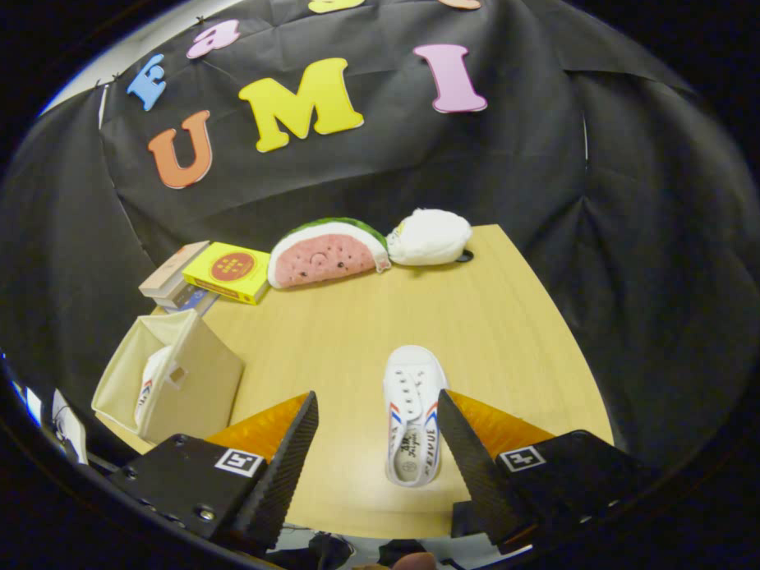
Input: Sanity check: how long is the watermelon-slice plush at (332,248) really?
a. 10.8 inches b. 5.4 inches c. 21.8 inches
Output: a
Input: Range to the watermelon-slice plush at (332,248)?
a. 23.0 inches b. 11.1 inches
Output: a
Input: Which sits closer to the camera, the yellow book or the white plush at (427,240), in this frame?
a. the white plush b. the yellow book
Output: a
